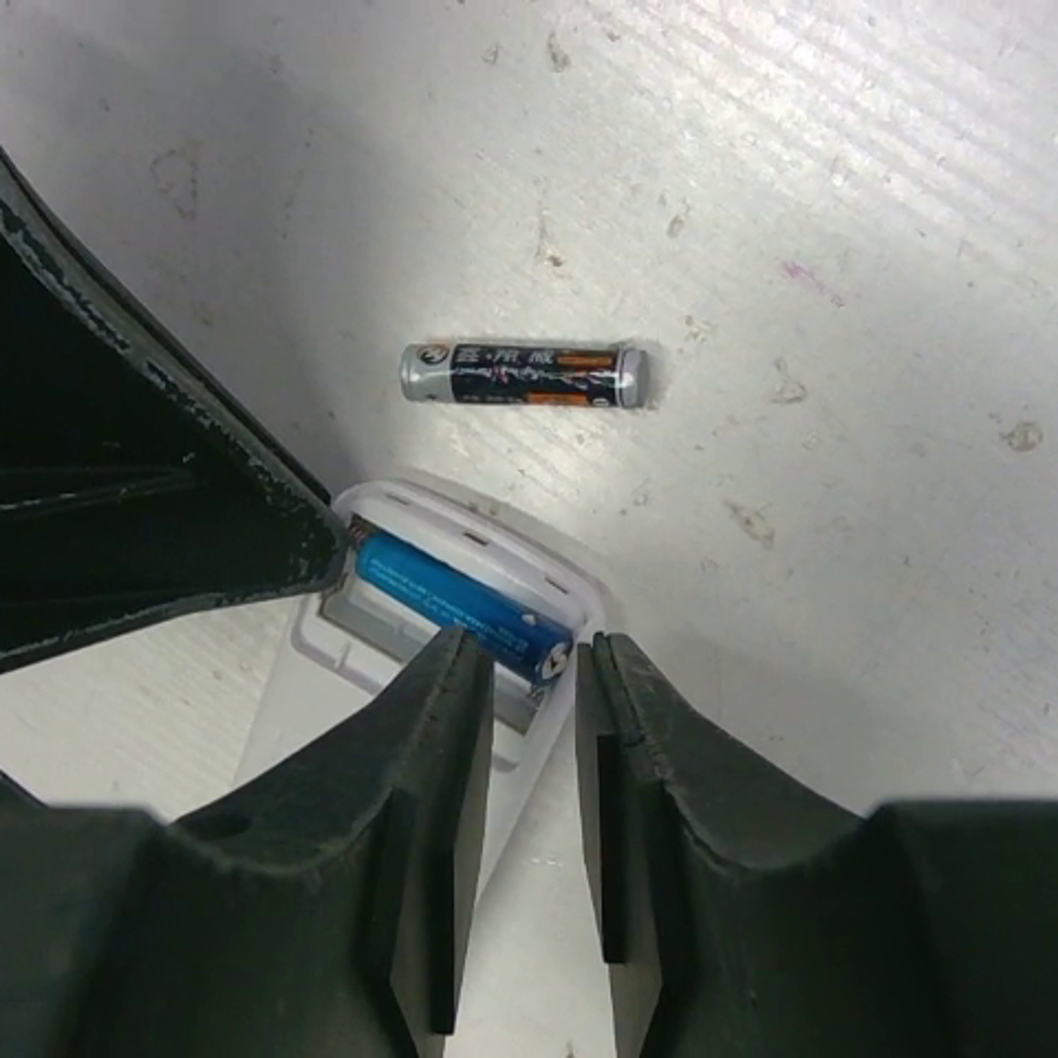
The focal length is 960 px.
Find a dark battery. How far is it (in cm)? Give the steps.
Location: (457, 373)
Endpoints: (402, 372), (646, 376)
Apparent size = √((646 − 402)² + (376 − 372)²) = 244 px
Real size ≈ 4.2 cm
Depth = focal length × real size / apparent size = 960 × 4.2 / 244 = 16.5 cm
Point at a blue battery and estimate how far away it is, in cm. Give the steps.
Location: (521, 638)
Endpoints: (359, 542), (565, 665)
Apparent size = √((565 − 359)² + (665 − 542)²) = 240 px
Real size ≈ 4.3 cm
Depth = focal length × real size / apparent size = 960 × 4.3 / 240 = 17.2 cm
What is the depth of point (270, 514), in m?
0.153
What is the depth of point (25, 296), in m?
0.114
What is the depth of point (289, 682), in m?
0.187
